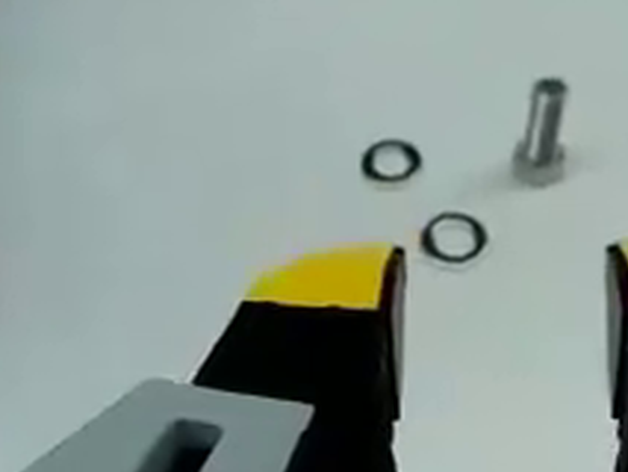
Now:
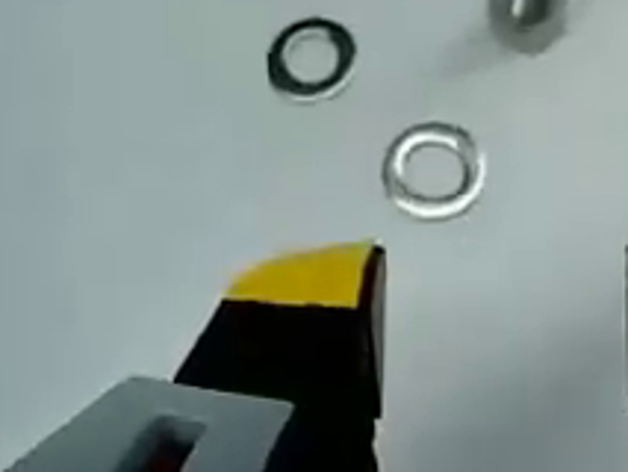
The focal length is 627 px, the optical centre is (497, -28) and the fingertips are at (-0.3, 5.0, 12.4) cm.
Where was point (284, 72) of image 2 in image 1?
[371, 167]
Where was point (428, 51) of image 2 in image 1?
[470, 174]
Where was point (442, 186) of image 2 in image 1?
[458, 251]
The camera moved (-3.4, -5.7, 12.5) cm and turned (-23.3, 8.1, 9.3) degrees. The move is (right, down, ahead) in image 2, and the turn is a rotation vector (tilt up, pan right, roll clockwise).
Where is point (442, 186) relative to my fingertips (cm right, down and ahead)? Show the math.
In image 1: (458, 251)
Lens distortion: too large to triangulate
Depth ≈ 21.5 cm
Right of the camera ≈ -2.0 cm
Down from the camera ≈ 7.6 cm
Offset = (right, down, depth) − fingertips = (-2.0, 7.6, 21.5) − (-0.3, 5.0, 12.4) = (-1.7, 2.6, 9.1) cm
Between the fingers? no
